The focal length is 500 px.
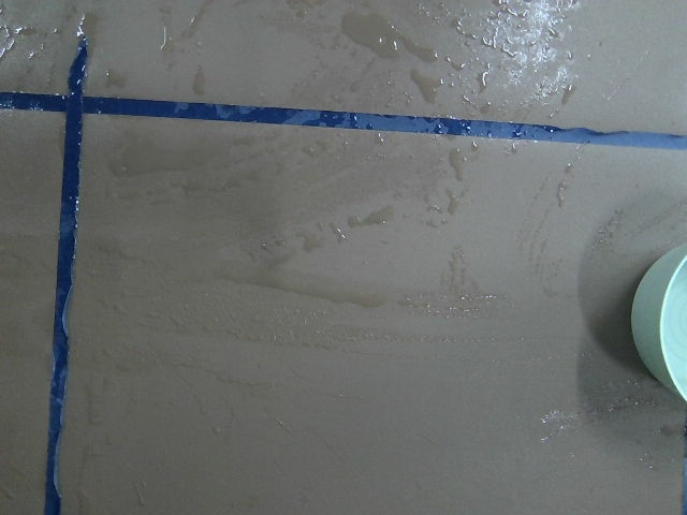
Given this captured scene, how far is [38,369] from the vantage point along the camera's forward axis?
11.74 inches

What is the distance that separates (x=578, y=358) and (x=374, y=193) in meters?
0.166

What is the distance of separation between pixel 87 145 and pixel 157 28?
83 mm

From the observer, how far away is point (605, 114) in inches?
12.48

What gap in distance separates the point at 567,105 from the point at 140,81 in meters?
0.265

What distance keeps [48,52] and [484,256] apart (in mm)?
293

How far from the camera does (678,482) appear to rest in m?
0.319

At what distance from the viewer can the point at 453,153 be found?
1.024 feet

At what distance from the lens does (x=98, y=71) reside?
0.301m

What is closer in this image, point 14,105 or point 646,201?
point 14,105

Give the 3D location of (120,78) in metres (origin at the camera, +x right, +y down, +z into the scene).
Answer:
(-0.135, -0.110, 0.301)

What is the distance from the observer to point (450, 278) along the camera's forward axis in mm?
312

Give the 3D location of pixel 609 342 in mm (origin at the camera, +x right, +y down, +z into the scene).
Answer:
(168, 52, 317)

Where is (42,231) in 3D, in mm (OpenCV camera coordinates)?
(-181, -18, 299)

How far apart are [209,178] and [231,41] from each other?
85mm

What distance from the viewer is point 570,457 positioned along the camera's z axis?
0.315 meters

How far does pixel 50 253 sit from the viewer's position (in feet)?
0.981

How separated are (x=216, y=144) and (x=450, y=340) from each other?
18.8cm

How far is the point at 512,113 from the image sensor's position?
0.314 meters
